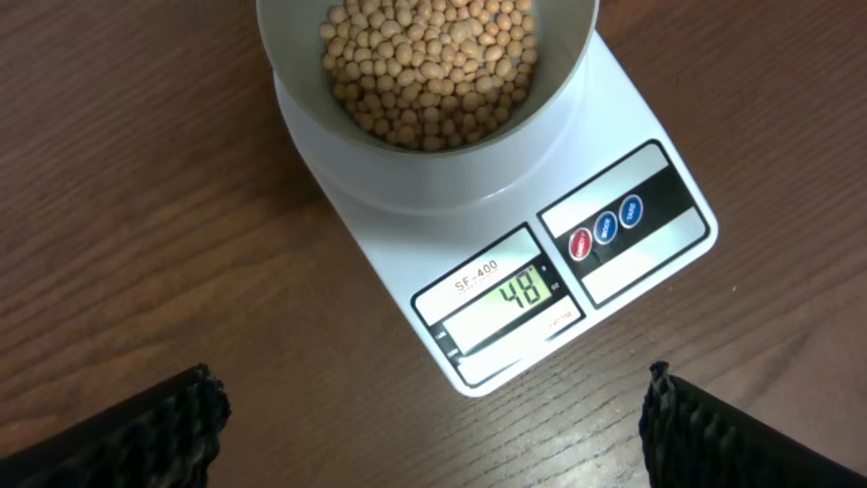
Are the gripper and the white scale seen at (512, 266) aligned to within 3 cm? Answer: no
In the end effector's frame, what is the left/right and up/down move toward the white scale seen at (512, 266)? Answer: right 3.7 cm, then down 3.0 cm
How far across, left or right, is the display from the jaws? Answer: right 4.2 cm
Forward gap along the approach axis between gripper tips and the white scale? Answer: 11.4 cm
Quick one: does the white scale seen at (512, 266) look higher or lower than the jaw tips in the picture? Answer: higher
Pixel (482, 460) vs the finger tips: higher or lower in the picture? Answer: lower
